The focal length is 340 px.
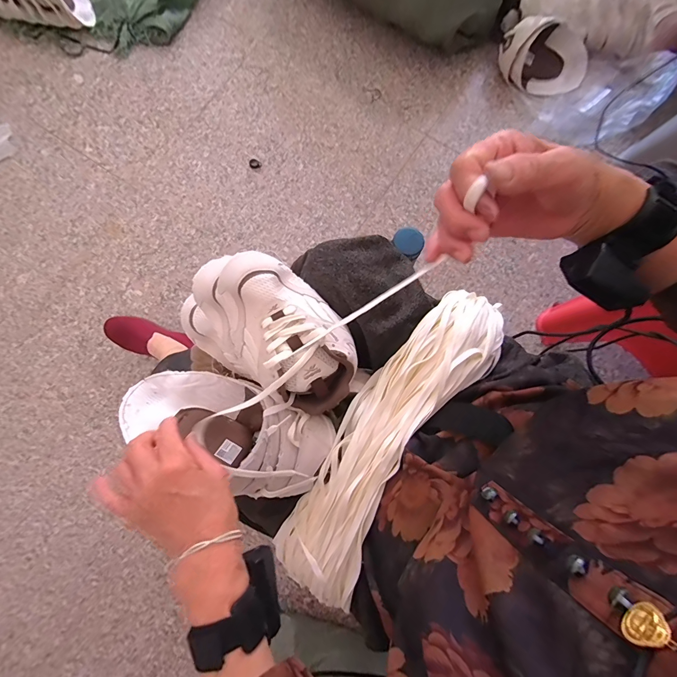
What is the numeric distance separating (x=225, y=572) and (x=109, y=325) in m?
0.715

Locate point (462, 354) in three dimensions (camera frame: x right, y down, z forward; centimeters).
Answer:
(14.5, 1.9, 40.1)

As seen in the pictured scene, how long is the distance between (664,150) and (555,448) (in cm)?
101.3

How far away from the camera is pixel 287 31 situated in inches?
41.17

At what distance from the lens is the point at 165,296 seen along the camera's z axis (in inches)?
35.72

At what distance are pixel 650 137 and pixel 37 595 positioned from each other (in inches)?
72.25

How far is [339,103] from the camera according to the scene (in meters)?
1.008

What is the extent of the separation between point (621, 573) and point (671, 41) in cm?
144.0

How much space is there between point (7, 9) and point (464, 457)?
5.490 feet

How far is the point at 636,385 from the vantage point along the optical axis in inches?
9.64

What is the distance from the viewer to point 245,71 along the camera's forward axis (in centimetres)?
102.5

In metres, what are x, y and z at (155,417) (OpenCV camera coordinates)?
(-0.233, 0.101, 0.438)

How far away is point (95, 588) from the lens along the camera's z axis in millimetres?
773

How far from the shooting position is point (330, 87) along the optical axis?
3.351ft

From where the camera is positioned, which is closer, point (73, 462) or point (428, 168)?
point (73, 462)

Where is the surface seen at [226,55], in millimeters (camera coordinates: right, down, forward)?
(-339, -855, 1036)

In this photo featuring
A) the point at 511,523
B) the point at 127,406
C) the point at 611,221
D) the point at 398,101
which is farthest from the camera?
the point at 398,101

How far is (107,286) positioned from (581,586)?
107.0 centimetres

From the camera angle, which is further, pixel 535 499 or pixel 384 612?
pixel 384 612

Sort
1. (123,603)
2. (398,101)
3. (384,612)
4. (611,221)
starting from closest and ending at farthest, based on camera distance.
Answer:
(611,221) < (384,612) < (123,603) < (398,101)

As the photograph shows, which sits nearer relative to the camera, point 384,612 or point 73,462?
point 384,612

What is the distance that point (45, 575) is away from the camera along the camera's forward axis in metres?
0.768

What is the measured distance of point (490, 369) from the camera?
42.1 centimetres
